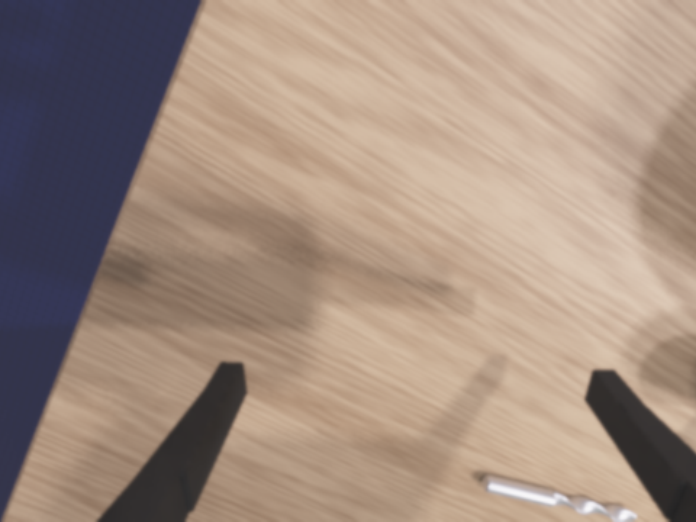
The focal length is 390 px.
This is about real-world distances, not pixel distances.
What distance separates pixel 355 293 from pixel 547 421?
82 millimetres

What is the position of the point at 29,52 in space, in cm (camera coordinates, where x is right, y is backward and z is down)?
(-54.6, -73.1, -36.0)

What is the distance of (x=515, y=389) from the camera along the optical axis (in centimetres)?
12.9

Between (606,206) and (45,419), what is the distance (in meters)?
0.20

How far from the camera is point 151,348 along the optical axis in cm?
13.5

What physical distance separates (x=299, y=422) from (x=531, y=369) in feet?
0.27

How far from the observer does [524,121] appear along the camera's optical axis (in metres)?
0.10

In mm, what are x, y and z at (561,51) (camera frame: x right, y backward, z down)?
(53, -94, -52)

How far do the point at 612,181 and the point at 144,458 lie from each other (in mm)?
182

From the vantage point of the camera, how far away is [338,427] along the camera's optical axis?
0.460 ft

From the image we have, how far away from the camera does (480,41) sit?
3.75 inches

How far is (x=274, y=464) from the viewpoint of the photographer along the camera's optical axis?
0.15 metres

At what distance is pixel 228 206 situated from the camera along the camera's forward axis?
116 mm

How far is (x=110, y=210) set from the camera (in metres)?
0.82

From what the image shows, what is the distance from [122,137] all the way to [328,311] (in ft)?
2.62

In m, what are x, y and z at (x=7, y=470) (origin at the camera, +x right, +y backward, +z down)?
(-0.869, -1.093, 0.540)

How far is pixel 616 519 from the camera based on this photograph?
0.14m
